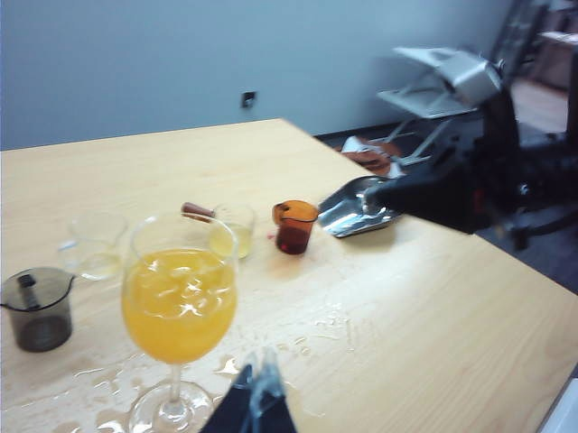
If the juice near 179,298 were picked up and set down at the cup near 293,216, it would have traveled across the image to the right.
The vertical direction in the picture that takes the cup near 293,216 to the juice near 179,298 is down.
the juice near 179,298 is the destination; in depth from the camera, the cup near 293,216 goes closer
